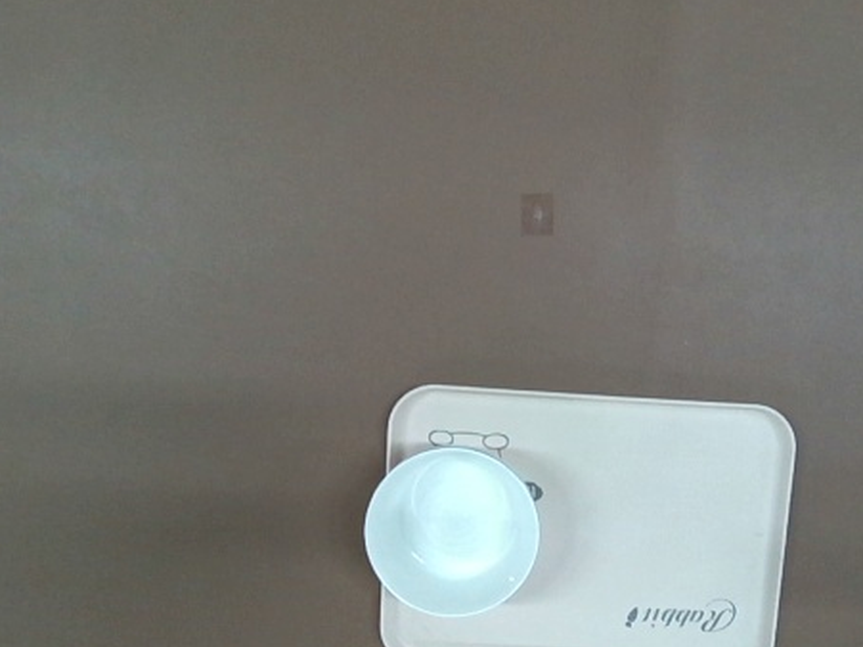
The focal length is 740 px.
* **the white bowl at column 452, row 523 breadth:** 0.12m
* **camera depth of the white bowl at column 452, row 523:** 0.55m
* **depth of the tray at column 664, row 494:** 0.57m
